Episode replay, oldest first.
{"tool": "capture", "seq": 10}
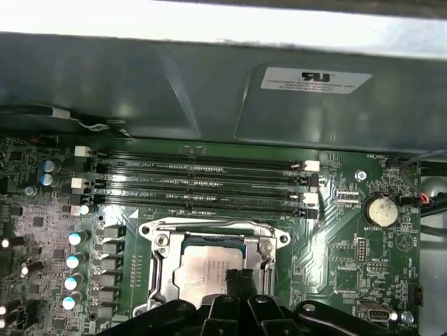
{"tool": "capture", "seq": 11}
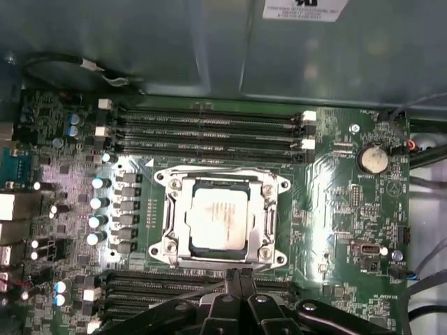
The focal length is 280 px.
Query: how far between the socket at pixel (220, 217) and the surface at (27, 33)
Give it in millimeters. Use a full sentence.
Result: In the real scene, the socket at pixel (220, 217) and the surface at (27, 33) are separated by 156 mm, point to point.
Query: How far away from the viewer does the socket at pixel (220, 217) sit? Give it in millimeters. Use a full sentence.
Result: Looking through the camera, the socket at pixel (220, 217) is about 202 mm away.
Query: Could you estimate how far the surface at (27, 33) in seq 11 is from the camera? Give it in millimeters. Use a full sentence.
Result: Relative to the camera, the surface at (27, 33) in seq 11 sits at a depth of 143 mm.
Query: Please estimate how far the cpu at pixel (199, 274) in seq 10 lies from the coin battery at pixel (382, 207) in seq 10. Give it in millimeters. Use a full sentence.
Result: The distance from the cpu at pixel (199, 274) in seq 10 to the coin battery at pixel (382, 207) in seq 10 is 132 mm.
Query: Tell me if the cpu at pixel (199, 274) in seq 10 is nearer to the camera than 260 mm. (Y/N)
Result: Y
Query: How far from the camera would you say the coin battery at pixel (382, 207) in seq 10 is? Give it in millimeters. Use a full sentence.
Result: The camera sees the coin battery at pixel (382, 207) in seq 10 at a depth of 187 mm.
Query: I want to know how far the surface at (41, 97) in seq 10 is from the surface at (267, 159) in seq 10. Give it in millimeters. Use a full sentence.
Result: The segment joining the surface at (41, 97) in seq 10 and the surface at (267, 159) in seq 10 has a length of 135 mm.
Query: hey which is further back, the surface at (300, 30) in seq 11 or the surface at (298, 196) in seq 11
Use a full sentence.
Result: Of the surface at (300, 30) in seq 11 and the surface at (298, 196) in seq 11, the more remote from the camera is the surface at (298, 196) in seq 11.
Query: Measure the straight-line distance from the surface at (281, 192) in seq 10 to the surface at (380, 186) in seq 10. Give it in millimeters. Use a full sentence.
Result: The estimated distance from the surface at (380, 186) in seq 10 to the surface at (281, 192) in seq 10 is 72 mm.
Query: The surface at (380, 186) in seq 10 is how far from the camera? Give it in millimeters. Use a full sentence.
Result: The estimated depth of the surface at (380, 186) in seq 10 from the camera is 195 mm.
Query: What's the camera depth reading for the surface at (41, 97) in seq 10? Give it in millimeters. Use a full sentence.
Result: The surface at (41, 97) in seq 10 has a depth from the camera of 125 mm.
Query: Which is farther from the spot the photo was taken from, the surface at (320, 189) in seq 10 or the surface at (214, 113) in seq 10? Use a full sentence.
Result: Of the surface at (320, 189) in seq 10 and the surface at (214, 113) in seq 10, the one with the larger depth is the surface at (320, 189) in seq 10.
